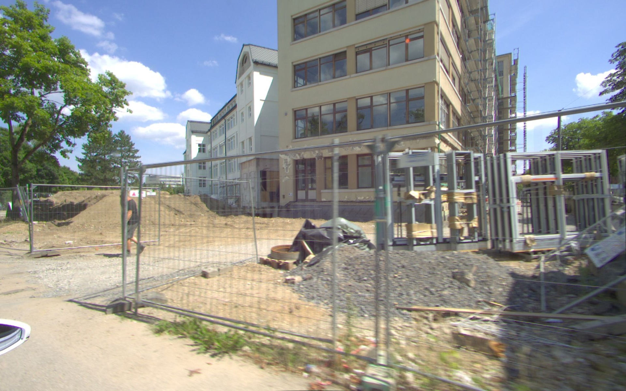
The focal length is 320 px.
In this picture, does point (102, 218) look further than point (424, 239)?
Yes

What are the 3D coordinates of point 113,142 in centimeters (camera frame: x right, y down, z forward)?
(-4560, -1295, 7322)

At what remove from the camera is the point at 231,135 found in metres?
61.3

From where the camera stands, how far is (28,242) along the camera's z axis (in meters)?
11.1

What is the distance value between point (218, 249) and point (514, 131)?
242 ft

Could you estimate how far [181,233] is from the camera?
14.0 m

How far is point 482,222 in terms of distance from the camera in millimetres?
8054

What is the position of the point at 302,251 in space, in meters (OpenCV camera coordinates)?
(-0.24, 1.02, 6.82)

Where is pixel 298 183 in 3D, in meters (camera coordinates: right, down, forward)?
(-1.40, -1.67, 30.22)

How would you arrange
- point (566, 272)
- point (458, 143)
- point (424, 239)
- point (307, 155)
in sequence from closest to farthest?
1. point (566, 272)
2. point (424, 239)
3. point (307, 155)
4. point (458, 143)

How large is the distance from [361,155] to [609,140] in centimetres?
1596

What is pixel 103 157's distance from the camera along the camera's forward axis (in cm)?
7086

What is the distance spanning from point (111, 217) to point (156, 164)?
57.5ft

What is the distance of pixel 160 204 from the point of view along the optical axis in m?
24.7

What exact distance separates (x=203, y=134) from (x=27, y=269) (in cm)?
7647

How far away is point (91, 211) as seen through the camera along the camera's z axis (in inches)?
756

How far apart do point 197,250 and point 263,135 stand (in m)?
30.9

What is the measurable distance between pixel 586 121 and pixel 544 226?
47.0 m

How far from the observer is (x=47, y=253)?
30.5 ft

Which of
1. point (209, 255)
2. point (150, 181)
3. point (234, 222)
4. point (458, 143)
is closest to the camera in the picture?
point (150, 181)

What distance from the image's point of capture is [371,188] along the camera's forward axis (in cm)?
2408

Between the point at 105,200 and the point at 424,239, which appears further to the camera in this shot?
the point at 105,200
